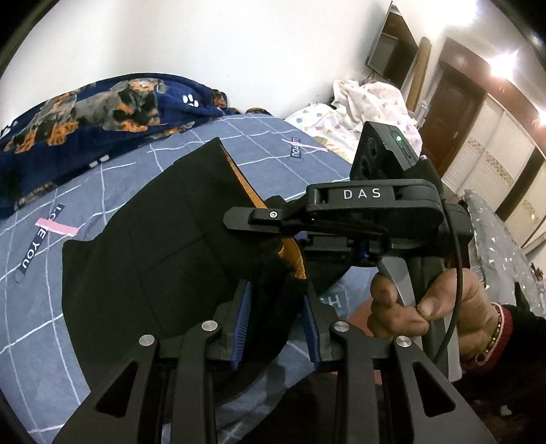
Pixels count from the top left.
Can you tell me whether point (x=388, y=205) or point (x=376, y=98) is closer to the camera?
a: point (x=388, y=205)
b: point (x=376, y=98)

a: point (x=388, y=205)

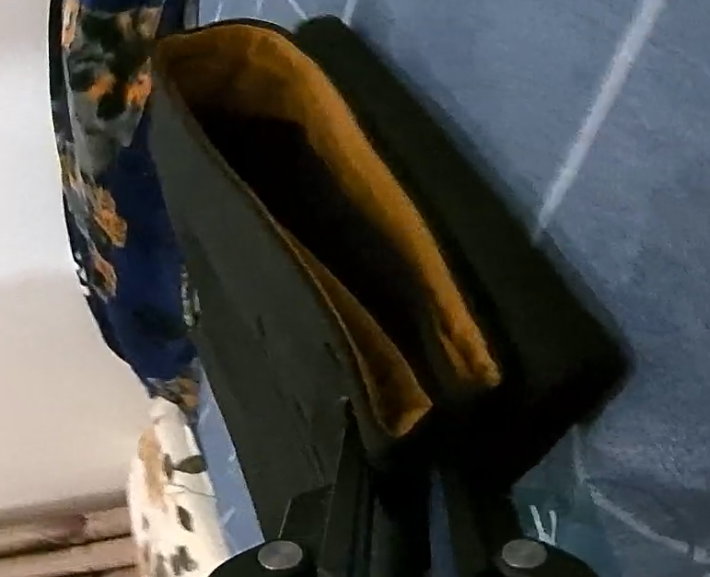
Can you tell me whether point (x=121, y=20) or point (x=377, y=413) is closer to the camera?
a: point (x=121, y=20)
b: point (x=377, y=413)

b: point (x=377, y=413)

